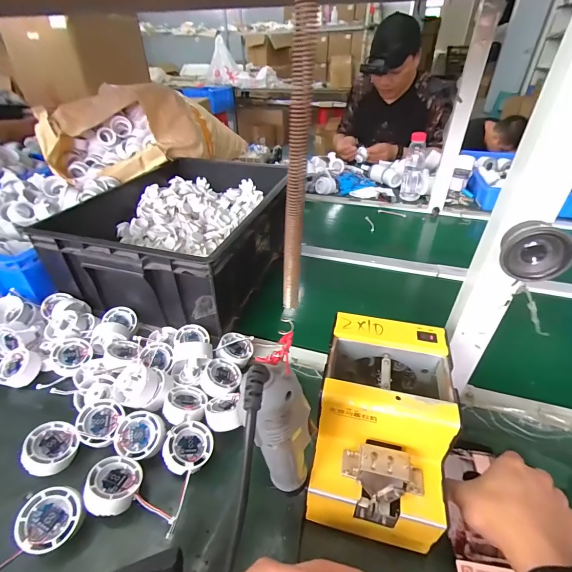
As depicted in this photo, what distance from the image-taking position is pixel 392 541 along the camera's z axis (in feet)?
1.052

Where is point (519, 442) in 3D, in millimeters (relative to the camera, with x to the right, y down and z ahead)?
(295, 198, 417)

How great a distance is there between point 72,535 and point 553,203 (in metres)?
0.568

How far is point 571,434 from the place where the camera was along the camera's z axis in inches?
16.36

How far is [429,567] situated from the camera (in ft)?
1.051

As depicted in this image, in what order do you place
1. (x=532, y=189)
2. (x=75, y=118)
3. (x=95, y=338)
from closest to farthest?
(x=532, y=189) → (x=95, y=338) → (x=75, y=118)

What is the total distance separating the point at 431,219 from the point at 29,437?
103.4cm

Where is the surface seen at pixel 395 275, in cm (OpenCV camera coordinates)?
(35.5, -3.6, 107.4)

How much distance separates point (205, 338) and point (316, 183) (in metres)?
0.747

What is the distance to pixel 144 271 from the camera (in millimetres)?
497

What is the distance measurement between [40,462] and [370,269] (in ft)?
2.968

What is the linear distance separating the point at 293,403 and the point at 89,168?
0.921m

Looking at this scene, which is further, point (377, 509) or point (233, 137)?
point (233, 137)

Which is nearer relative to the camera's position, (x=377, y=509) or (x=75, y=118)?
(x=377, y=509)

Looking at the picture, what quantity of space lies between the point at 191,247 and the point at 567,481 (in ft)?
2.225

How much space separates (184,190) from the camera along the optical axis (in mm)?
811

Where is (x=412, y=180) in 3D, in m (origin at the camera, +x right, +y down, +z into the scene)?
(0.396, -0.329, 1.032)

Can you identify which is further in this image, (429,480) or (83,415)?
(83,415)

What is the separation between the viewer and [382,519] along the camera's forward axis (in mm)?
300

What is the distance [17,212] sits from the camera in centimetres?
72.0

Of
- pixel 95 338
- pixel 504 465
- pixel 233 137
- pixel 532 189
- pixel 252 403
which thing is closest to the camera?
pixel 252 403

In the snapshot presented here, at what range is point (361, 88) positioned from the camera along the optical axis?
4.846 feet

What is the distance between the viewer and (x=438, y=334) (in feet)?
1.206
